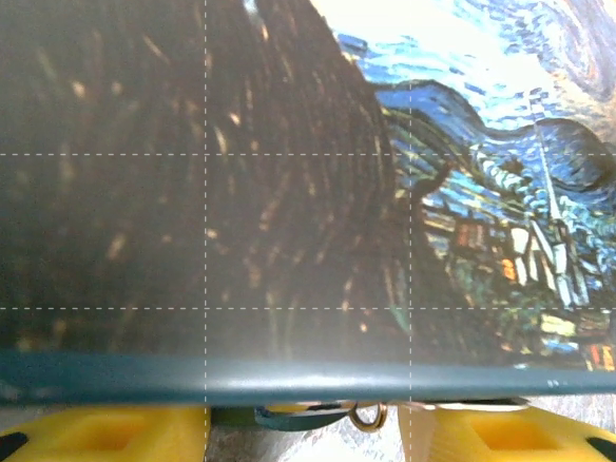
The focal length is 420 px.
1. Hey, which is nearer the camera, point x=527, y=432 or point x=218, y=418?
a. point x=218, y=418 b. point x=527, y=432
b.
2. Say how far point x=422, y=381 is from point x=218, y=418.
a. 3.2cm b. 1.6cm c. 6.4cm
c.
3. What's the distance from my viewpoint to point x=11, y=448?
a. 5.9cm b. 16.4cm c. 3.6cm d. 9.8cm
a.
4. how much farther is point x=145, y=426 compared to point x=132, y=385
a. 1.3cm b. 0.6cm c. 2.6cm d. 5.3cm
c.
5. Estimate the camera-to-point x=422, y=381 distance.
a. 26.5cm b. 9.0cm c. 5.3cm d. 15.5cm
c.
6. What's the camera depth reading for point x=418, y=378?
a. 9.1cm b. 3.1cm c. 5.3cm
c.
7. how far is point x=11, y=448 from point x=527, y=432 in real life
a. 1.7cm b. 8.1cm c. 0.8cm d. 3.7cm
b.
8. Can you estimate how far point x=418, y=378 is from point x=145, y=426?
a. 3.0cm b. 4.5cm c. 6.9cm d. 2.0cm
b.
